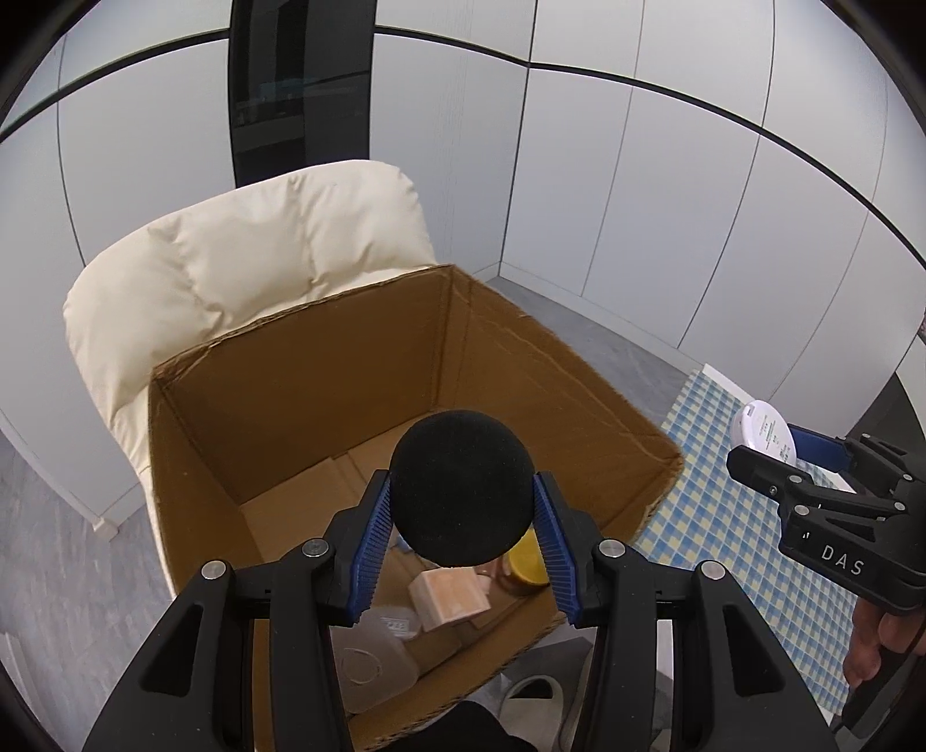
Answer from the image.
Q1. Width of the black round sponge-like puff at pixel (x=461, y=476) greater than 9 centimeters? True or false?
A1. false

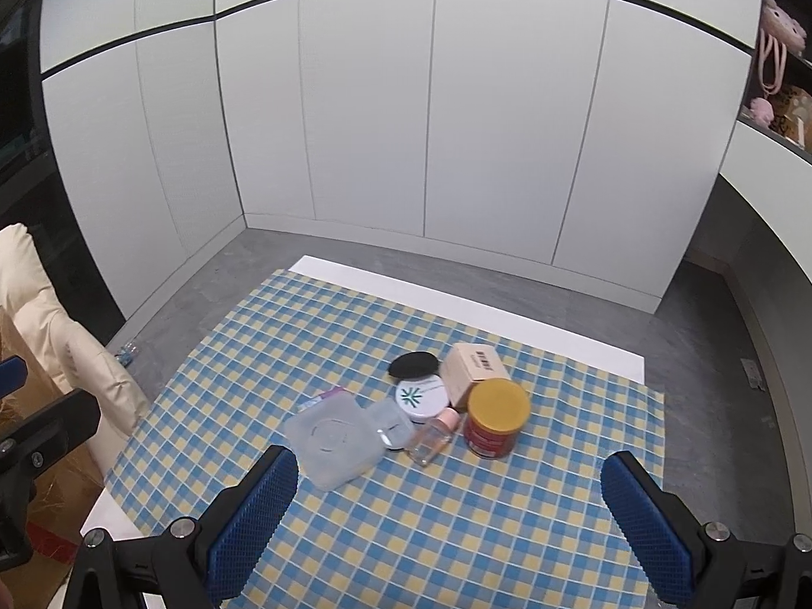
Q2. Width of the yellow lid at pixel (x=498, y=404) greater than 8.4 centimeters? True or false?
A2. false

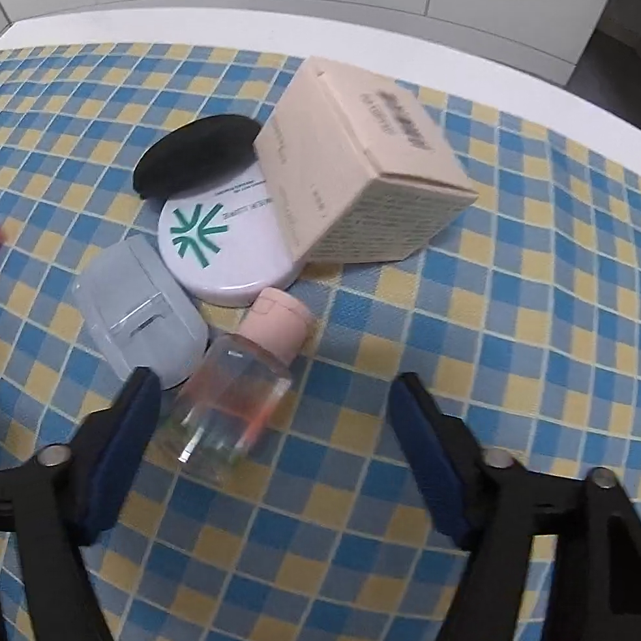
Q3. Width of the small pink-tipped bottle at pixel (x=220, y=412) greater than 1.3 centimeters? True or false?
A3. true

